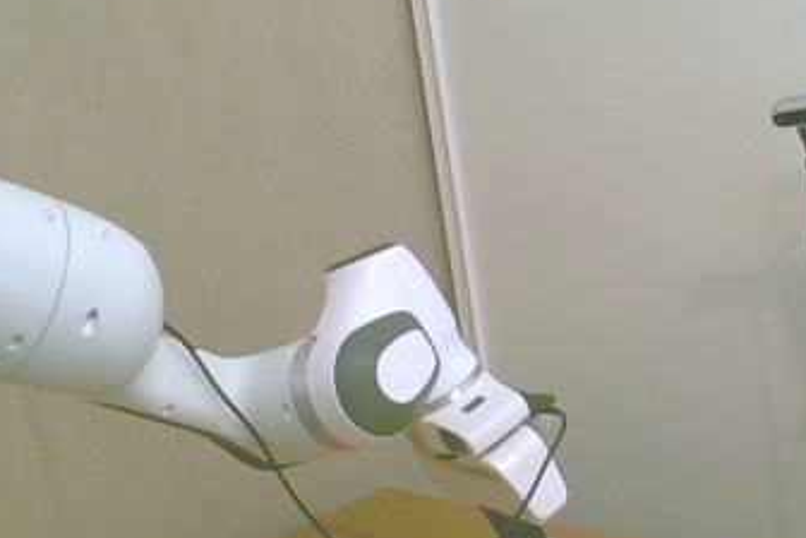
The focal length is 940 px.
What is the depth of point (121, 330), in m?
0.537
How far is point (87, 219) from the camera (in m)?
0.534
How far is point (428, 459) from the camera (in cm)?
91.3
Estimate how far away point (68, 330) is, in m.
0.515
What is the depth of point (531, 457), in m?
0.769
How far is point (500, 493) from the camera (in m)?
0.807
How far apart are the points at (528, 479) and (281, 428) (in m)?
0.200
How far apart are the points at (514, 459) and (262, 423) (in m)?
0.201
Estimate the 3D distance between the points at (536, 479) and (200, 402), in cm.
26.9
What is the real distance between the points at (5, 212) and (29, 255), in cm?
2.5
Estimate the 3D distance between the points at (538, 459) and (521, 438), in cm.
2.2
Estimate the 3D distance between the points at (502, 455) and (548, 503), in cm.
5.6
